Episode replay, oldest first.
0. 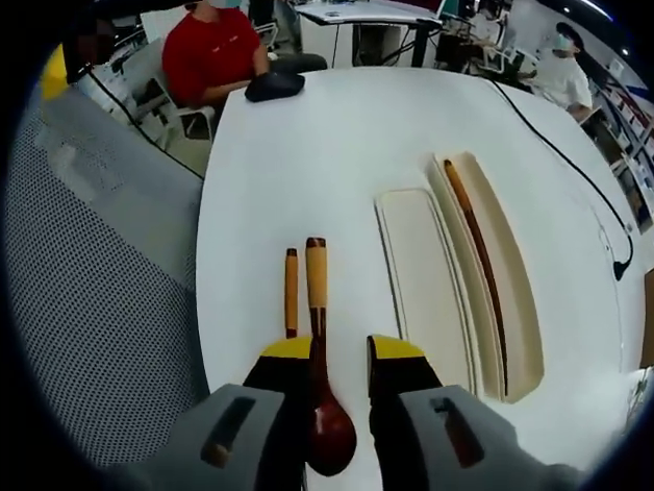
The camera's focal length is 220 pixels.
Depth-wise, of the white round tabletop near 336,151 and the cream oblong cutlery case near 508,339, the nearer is the cream oblong cutlery case.
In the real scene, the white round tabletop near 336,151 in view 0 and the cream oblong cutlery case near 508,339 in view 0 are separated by 0.247 m, point to point.
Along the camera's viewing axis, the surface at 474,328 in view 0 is 0.138 m out.
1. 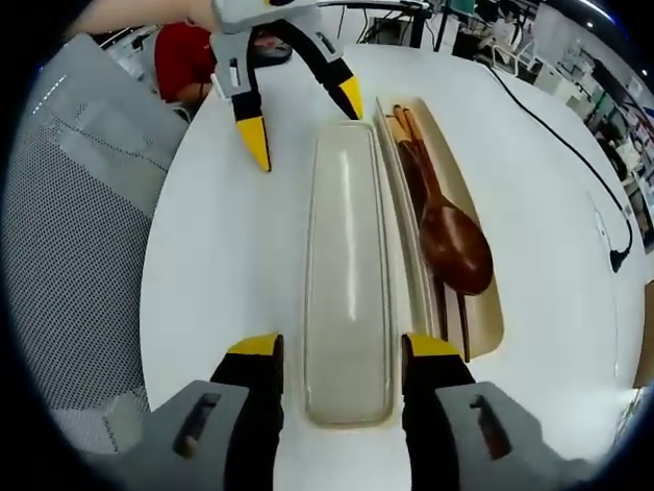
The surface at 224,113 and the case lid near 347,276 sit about 0.258 m from each other.
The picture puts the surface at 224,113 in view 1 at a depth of 0.227 m.
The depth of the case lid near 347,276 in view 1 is 0.138 m.
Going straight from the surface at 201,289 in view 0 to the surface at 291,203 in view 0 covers 0.113 m.
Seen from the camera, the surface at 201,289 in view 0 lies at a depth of 0.169 m.
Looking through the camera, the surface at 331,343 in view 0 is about 0.147 m away.
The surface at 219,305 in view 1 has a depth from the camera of 0.136 m.
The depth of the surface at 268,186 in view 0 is 0.208 m.
